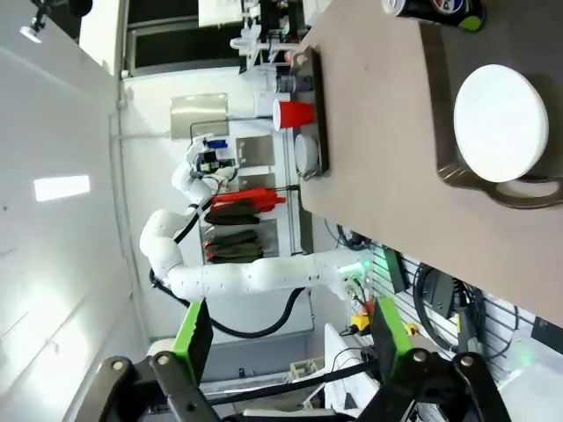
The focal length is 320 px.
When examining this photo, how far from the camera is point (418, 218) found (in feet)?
1.628

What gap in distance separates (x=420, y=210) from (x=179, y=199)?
157.06 inches

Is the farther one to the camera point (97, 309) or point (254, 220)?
point (254, 220)

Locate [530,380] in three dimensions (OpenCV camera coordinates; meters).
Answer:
(0.381, 0.250, 0.333)

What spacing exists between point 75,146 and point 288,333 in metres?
3.844

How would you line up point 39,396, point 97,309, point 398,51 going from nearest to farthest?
point 398,51
point 39,396
point 97,309

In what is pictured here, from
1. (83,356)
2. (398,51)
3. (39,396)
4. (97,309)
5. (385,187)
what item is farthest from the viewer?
(97,309)

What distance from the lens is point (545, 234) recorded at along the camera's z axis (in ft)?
0.819

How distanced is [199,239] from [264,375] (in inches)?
90.53

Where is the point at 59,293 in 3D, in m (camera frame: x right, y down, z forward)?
(-2.065, 0.705, 2.393)

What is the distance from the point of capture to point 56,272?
94.76 inches

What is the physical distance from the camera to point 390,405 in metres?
0.074

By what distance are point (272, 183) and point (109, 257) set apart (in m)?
2.317

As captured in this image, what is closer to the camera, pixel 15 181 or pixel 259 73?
pixel 15 181

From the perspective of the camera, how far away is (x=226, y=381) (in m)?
4.330

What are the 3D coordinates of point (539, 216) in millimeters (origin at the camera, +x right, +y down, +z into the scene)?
(270, 0, 257)

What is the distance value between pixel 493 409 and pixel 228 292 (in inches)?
37.76

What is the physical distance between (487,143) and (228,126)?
4083 millimetres

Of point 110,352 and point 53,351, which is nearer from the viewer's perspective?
point 53,351

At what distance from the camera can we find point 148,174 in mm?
4023

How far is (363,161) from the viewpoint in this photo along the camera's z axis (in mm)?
670

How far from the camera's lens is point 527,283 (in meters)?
0.278

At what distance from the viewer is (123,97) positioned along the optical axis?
3.810 m
